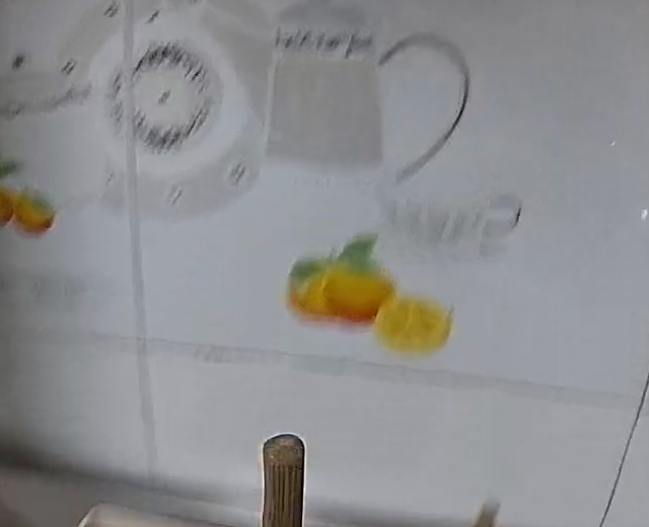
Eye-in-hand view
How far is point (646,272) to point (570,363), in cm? 7.4 cm.
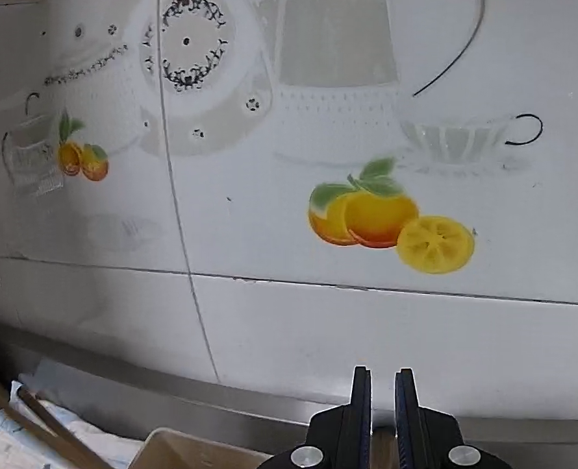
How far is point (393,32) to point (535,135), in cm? 9.4 cm.
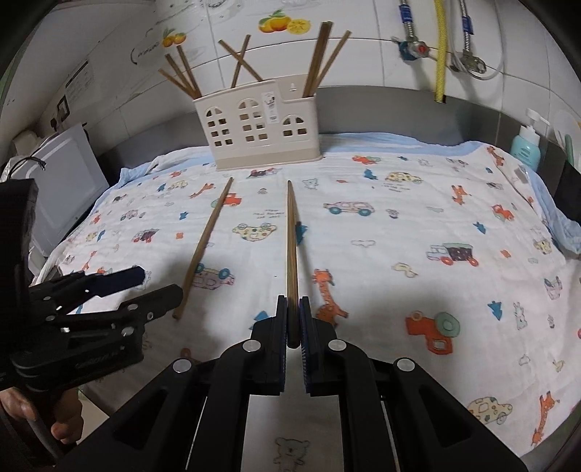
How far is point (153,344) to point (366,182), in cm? 30.4 cm.
